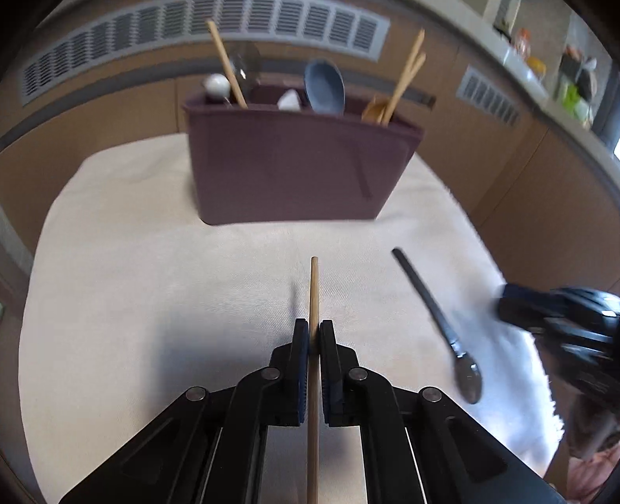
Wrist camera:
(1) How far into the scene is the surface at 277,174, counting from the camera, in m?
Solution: About 0.176 metres.
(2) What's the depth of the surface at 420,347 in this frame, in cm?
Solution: About 16.6 centimetres.
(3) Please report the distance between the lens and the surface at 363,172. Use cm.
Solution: About 19.1 centimetres.
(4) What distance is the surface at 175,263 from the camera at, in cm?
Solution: About 17.1 centimetres.
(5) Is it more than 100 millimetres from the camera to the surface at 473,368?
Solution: Yes.
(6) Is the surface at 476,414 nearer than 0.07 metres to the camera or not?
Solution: No.
